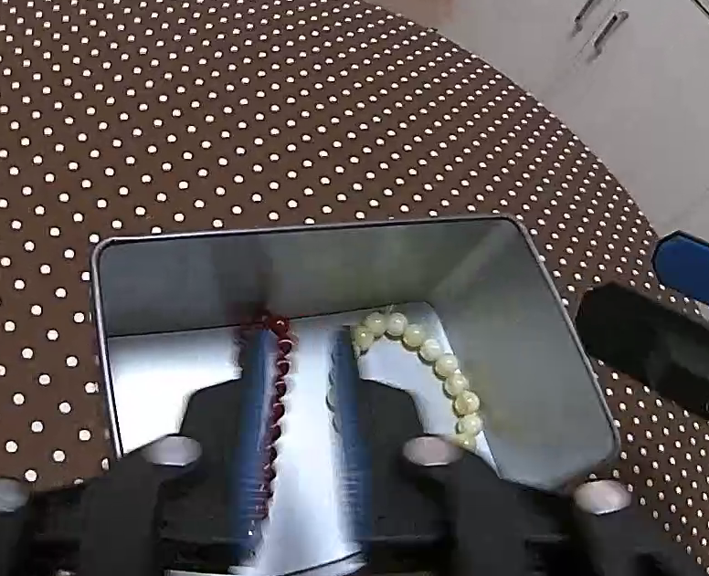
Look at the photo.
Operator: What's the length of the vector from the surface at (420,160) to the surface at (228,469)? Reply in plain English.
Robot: Between the surface at (420,160) and the surface at (228,469), the distance is 243 millimetres.
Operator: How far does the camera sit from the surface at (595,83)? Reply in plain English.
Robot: In camera coordinates, the surface at (595,83) has a depth of 953 millimetres.
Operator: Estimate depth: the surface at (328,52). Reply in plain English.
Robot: In this image, the depth of the surface at (328,52) is roughly 313 millimetres.
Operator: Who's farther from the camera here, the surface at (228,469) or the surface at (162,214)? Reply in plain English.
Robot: Measured from the camera, the farther of the surface at (228,469) and the surface at (162,214) is the surface at (162,214).
